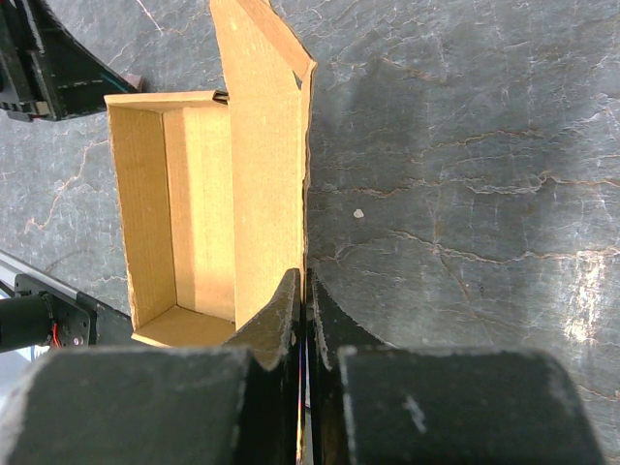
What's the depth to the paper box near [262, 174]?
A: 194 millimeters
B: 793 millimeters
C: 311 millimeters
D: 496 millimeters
A

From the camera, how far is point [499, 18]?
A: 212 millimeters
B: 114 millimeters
A

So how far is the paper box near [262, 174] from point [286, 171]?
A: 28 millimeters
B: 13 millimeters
A

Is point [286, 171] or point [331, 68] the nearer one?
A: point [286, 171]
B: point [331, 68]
A

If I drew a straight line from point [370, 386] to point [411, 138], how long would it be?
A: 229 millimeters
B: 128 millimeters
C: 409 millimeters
A

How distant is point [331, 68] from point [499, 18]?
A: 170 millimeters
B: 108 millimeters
B

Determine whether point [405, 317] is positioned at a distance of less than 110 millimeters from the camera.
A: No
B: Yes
A

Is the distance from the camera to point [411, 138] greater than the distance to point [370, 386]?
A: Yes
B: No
A

